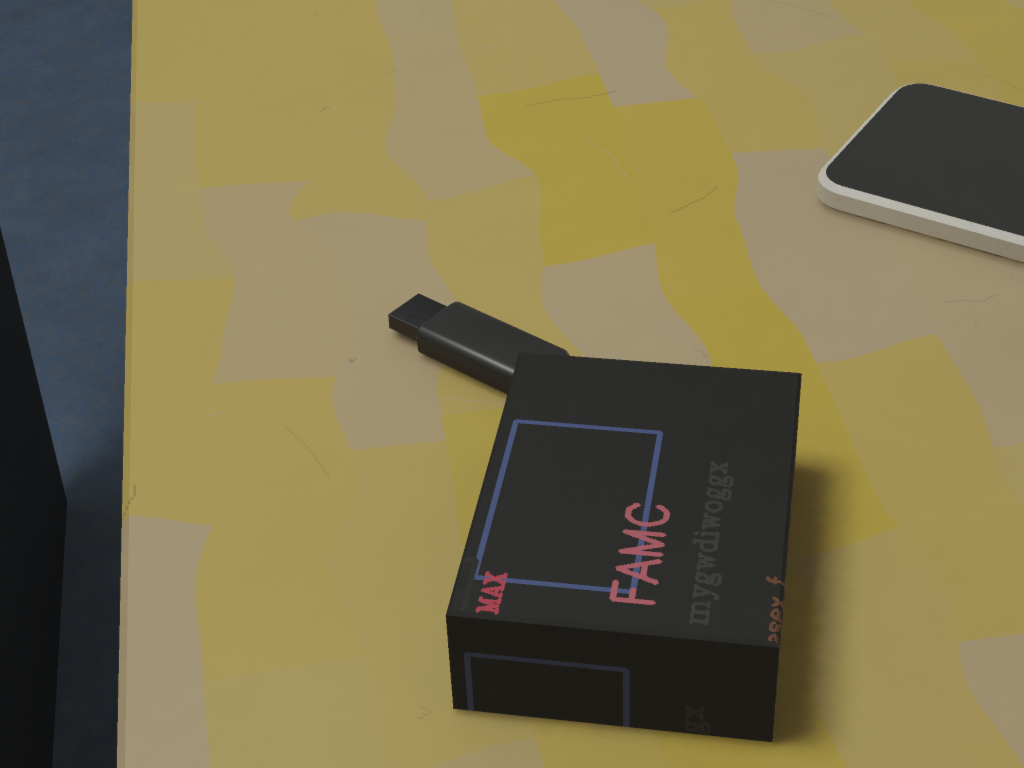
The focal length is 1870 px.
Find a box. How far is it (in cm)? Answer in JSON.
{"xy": [630, 548], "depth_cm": 37.6}
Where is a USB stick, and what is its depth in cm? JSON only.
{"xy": [467, 339], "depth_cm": 46.6}
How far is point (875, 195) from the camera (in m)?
0.513
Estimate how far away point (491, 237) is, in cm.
51.9
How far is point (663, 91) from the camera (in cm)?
58.0
